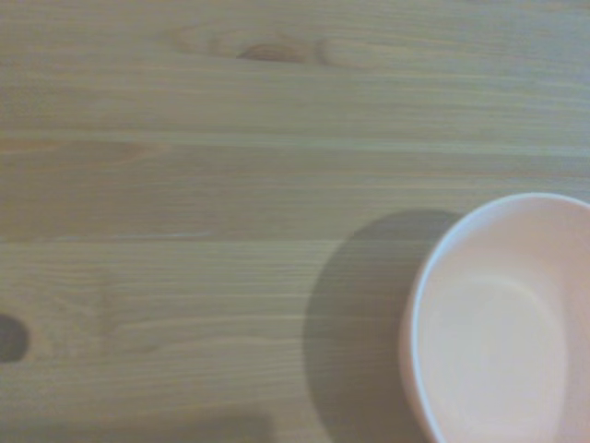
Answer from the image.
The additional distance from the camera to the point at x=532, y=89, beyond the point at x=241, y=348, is 75 mm.
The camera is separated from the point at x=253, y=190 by 269 mm.
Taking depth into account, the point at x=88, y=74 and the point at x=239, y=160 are 80 mm apart.
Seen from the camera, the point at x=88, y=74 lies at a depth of 266 mm.
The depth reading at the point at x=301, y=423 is 245 mm.
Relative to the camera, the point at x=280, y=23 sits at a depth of 297 mm.
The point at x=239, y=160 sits 271 mm from the camera.
